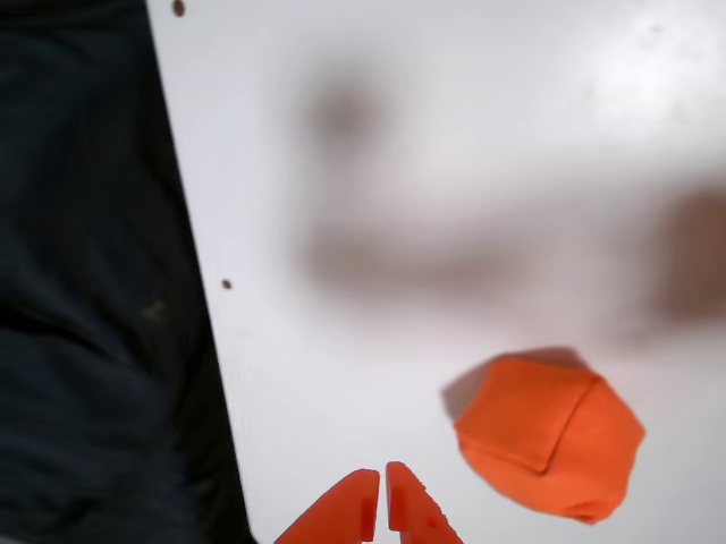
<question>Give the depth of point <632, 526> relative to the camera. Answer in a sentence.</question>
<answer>The camera is separated from point <632, 526> by 251 millimetres.</answer>
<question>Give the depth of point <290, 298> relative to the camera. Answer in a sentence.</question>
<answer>The camera is separated from point <290, 298> by 275 millimetres.</answer>
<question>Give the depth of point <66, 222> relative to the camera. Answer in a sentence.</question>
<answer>The camera is separated from point <66, 222> by 317 millimetres.</answer>
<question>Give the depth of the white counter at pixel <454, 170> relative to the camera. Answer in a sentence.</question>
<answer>The camera is separated from the white counter at pixel <454, 170> by 205 millimetres.</answer>
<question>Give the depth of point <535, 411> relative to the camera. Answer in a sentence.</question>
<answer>The camera is separated from point <535, 411> by 174 millimetres.</answer>
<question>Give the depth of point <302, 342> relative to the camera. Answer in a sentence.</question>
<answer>The camera is separated from point <302, 342> by 290 millimetres.</answer>
